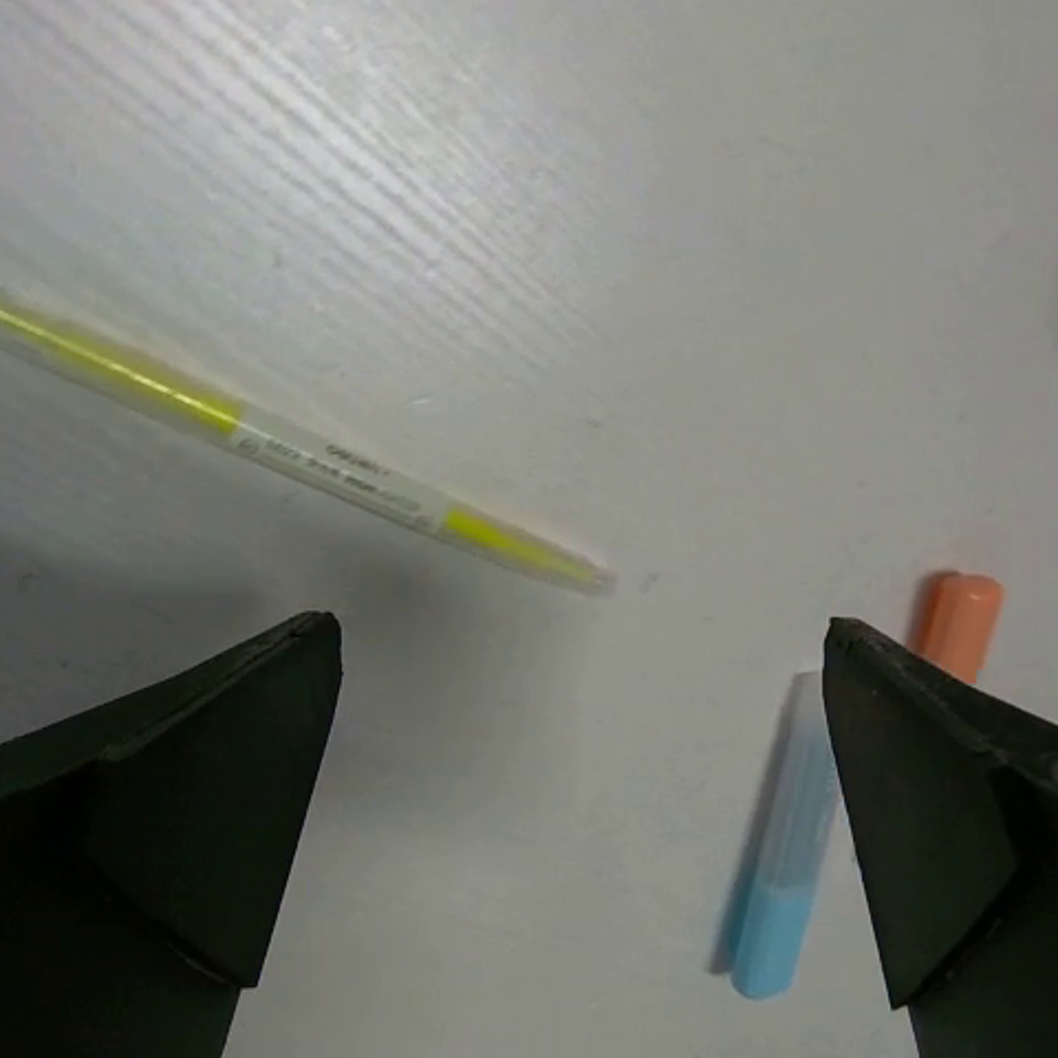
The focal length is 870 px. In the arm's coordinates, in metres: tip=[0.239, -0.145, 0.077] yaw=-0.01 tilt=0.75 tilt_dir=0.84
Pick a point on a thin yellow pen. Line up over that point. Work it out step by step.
Thin yellow pen: at (272, 437)
Where the gripper would land: (438, 528)
Offset right in the picture ≈ -0.034 m
Offset up in the picture ≈ 0.026 m
Picture right, in the arm's axes = (cos(yaw), sin(yaw)) = (cos(-0.01), sin(-0.01)) = (1.000, -0.010)
Picture up, in the arm's axes = (-sin(yaw), cos(yaw)) = (0.010, 1.000)
Move = offset right × picture right + offset up × picture up = -0.034 × (1.000, -0.010) + 0.026 × (0.010, 1.000) = (-0.034, 0.026) m
New position = tip + move = (0.239, -0.145) + (-0.034, 0.026) = (0.205, -0.119) m
Distance to move = √((-0.034)² + 0.026²) = 0.043 m
Lined up already (within 0.02 m)? 0.043 ≥ 0.02, so no
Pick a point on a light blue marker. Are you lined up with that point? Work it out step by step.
Light blue marker: at (785, 871)
Where the gripper would land: (438, 528)
Offset right in the picture ≈ 0.104 m
Offset up in the picture ≈ -0.135 m
Picture right, in the arm's axes = (cos(yaw), sin(yaw)) = (cos(-0.01), sin(-0.01)) = (1.000, -0.010)
Picture up, in the arm's axes = (-sin(yaw), cos(yaw)) = (0.010, 1.000)
Move = offset right × picture right + offset up × picture up = 0.104 × (1.000, -0.010) + (-0.135) × (0.010, 1.000) = (0.103, -0.136) m
New position = tip + move = (0.239, -0.145) + (0.103, -0.136) = (0.342, -0.281) m
Distance to move = √(0.103² + (-0.136)²) = 0.171 m
Lined up (within 0.02 m)? 0.171 ≥ 0.02, so no
